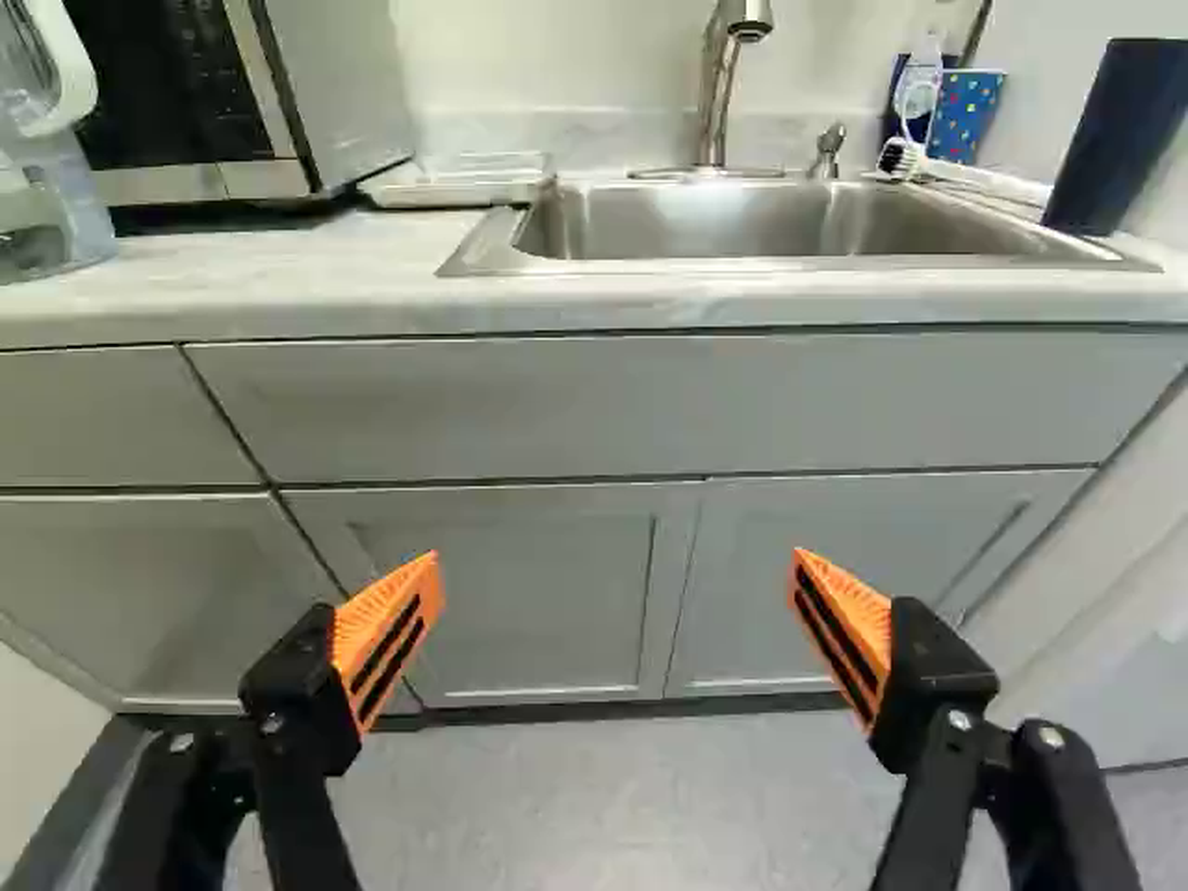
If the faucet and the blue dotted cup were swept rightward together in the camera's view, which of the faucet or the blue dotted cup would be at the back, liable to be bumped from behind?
the faucet
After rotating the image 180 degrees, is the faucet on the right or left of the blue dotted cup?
right
